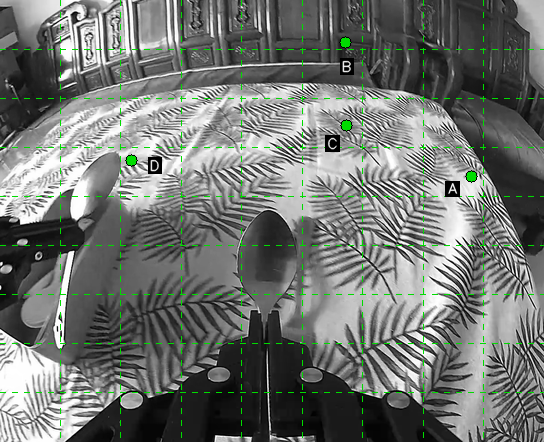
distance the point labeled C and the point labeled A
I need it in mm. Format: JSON {"value_mm": 227}
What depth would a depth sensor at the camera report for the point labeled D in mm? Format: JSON {"value_mm": 429}
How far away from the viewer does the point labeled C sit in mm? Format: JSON {"value_mm": 452}
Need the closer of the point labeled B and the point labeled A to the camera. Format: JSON {"value": "point labeled A"}
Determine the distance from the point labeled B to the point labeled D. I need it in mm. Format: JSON {"value_mm": 1042}
